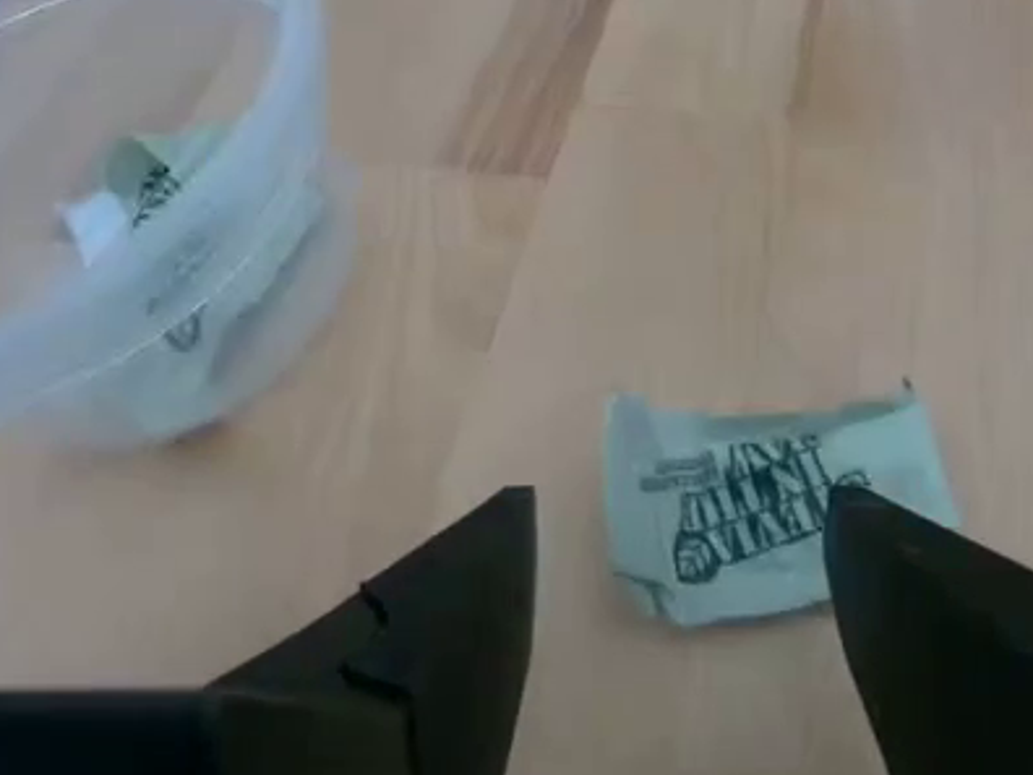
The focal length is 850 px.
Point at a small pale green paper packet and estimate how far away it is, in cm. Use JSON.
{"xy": [716, 478], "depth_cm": 13.5}
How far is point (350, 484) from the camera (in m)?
0.146
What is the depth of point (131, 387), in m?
0.147
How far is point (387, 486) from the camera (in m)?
0.145
